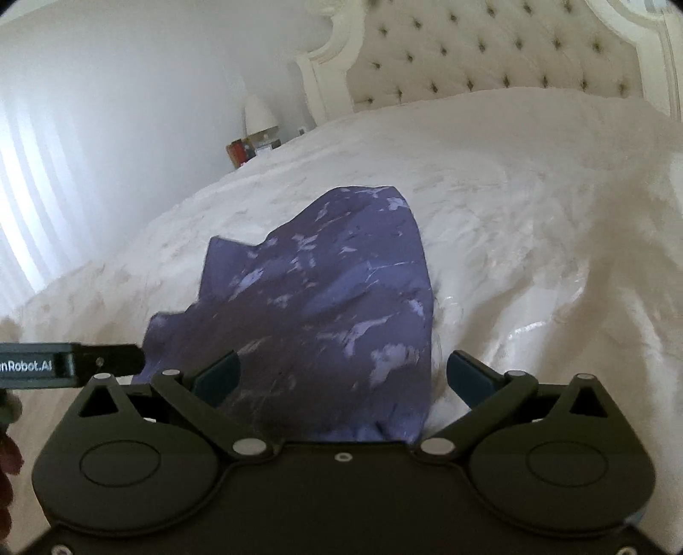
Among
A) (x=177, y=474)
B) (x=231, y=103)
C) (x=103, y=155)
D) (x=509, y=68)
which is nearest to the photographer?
(x=177, y=474)

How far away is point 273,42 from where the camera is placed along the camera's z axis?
3.970 feet

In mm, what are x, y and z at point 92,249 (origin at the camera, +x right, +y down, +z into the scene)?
(-1298, -185, 1230)

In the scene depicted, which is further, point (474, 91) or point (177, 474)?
point (474, 91)

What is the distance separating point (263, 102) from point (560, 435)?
71.43 inches

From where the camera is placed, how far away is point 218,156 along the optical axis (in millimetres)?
1655

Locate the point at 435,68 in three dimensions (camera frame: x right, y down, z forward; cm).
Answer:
(33.5, -83.1, 98.2)

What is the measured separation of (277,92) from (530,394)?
171.8 centimetres

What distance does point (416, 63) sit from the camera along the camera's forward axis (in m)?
1.001

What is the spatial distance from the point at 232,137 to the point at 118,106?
2.419 feet

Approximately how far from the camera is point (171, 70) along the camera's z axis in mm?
1286

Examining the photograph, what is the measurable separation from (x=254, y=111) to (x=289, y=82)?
1.016 feet

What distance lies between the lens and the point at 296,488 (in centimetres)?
4.8

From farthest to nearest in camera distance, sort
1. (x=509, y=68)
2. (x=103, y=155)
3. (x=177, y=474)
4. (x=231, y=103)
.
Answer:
(x=231, y=103) > (x=103, y=155) > (x=509, y=68) > (x=177, y=474)

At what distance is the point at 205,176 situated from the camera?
1.650 meters

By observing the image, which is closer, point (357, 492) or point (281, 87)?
point (357, 492)

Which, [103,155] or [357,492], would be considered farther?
[103,155]

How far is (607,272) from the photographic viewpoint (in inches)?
8.24

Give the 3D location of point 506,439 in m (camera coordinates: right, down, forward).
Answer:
(0.034, 0.033, 0.056)

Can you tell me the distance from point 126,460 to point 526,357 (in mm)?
212

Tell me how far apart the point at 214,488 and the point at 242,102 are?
1954mm

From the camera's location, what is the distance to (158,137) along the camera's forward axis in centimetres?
137.9

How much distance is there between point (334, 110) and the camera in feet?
4.258
